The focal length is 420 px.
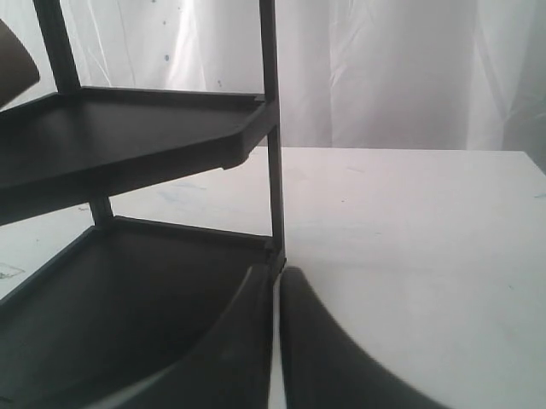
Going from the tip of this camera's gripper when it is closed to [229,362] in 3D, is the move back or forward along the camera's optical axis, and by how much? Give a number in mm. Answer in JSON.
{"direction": "back", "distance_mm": 50}

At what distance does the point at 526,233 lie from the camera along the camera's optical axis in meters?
0.484

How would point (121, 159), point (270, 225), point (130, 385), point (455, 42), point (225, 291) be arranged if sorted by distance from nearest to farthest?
point (121, 159) < point (130, 385) < point (225, 291) < point (270, 225) < point (455, 42)

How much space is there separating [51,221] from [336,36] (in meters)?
0.515

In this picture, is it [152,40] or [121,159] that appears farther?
[152,40]

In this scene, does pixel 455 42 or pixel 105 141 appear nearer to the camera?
pixel 105 141

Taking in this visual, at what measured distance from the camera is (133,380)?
1.074ft

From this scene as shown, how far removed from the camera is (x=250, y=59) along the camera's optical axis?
0.743m

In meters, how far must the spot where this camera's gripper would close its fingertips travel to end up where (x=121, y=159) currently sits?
0.165

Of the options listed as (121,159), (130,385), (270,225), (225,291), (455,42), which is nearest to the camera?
(121,159)

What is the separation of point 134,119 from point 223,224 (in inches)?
9.10

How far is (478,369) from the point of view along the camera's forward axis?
32.7cm

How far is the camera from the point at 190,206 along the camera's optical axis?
0.590 m

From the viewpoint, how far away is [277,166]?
0.386 m

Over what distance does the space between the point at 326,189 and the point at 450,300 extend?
257 mm

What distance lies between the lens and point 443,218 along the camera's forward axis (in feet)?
1.716

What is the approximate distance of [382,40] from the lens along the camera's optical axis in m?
0.685

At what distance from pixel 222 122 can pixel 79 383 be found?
229mm

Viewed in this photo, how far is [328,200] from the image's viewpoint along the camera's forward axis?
1.920 feet

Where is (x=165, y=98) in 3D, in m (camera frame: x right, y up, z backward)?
(-0.097, 0.079, -0.387)

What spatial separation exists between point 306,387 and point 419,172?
62.6 centimetres

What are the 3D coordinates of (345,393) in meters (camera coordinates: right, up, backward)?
(0.011, -0.031, -0.062)

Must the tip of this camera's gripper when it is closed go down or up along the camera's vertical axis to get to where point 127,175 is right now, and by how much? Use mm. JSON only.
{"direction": "up", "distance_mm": 39}

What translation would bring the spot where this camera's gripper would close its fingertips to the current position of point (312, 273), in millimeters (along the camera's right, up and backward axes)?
(42, -60, -325)

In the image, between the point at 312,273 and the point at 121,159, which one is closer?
the point at 121,159

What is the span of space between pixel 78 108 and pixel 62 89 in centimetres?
4.1

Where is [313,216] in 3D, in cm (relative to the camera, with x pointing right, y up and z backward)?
(5.5, -4.3, -54.8)
